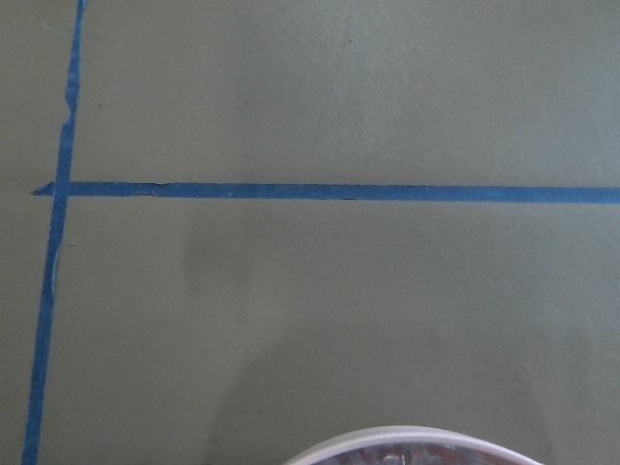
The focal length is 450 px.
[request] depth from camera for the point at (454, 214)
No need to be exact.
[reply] 28 cm
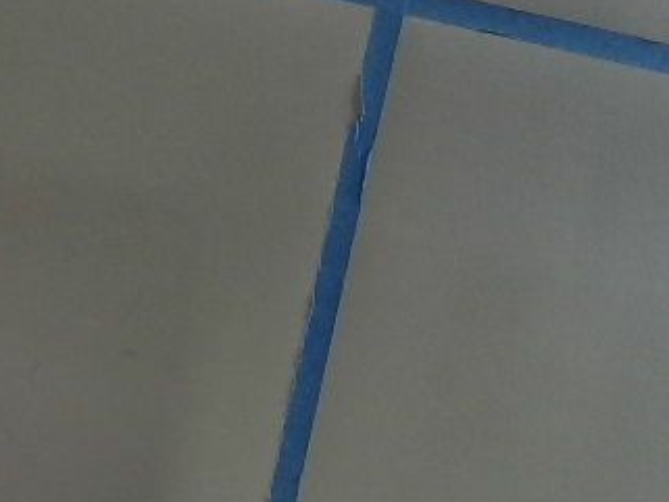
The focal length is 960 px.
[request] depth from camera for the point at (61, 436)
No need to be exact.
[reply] 33 cm
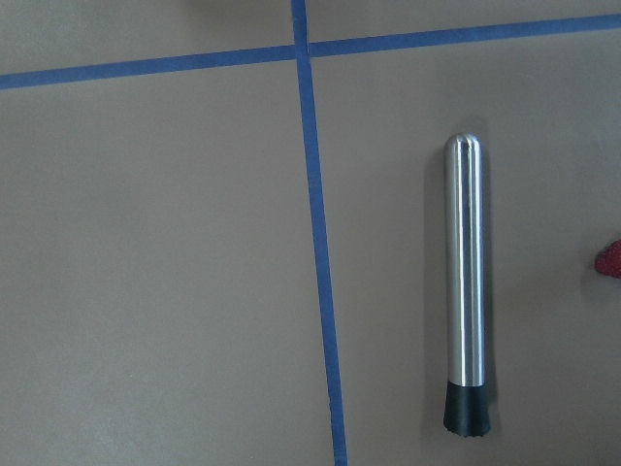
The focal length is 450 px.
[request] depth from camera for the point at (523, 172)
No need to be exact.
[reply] 32 cm
